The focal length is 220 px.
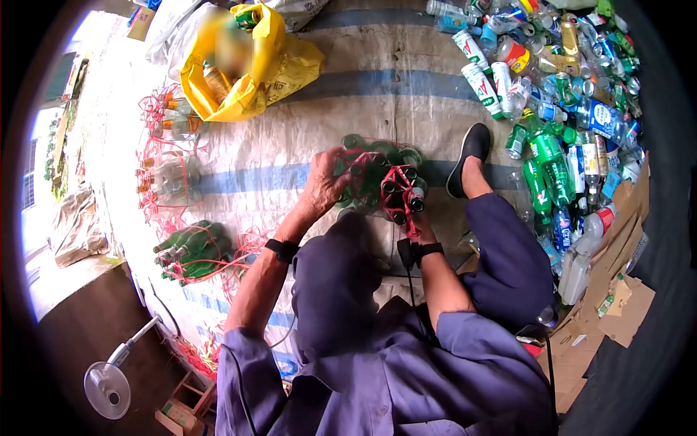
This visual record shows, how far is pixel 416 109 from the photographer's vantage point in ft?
2.05

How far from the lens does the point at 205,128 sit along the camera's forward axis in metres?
0.68

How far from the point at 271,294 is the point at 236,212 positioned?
0.55 m

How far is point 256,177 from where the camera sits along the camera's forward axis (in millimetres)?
717

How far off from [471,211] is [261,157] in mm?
680

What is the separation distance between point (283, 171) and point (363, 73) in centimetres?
41.8

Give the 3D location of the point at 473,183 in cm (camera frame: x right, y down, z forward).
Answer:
(30.5, -9.8, 56.4)

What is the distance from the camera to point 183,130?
0.57m

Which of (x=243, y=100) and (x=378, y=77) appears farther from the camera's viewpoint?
(x=378, y=77)

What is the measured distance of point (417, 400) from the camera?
0.17 m

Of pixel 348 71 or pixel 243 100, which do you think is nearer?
pixel 243 100

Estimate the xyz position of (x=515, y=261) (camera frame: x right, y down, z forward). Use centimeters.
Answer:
(26.7, 7.5, 32.3)

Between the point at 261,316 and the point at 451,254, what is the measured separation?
25.64 inches

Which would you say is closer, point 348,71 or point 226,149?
point 348,71

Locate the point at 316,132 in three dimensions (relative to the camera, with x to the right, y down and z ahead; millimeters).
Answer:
(-146, -267, 650)

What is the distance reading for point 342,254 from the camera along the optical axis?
27.8 centimetres

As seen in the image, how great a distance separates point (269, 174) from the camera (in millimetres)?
707

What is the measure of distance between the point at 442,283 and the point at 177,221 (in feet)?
3.58

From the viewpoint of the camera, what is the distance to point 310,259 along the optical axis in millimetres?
277

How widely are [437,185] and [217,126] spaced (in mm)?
850

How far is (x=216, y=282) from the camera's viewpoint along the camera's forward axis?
0.84 m
